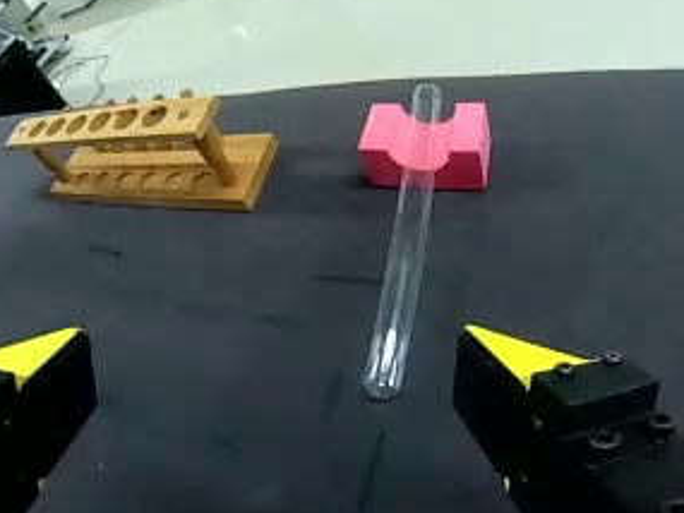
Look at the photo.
Q1. distance from camera to the surface at 332,214?
A1. 0.342 metres

Q2. distance from camera to the surface at 241,461?
A2. 0.265 metres

Q3. distance from camera to the surface at 594,379?
A3. 0.079 metres

Q4. distance from camera to the surface at 390,190?
A4. 0.339 metres

Q5. distance from camera to the surface at 397,315?
A5. 0.285 metres

Q6. distance from camera to the surface at 394,228?
A6. 0.308 metres

Q7. How far is the surface at 61,25 from me, looking through this camera?
A7. 3.144 metres

Q8. I need the actual distance from the surface at 332,214 to the surface at 61,25, not the on-screen one.
A8. 3.902 metres

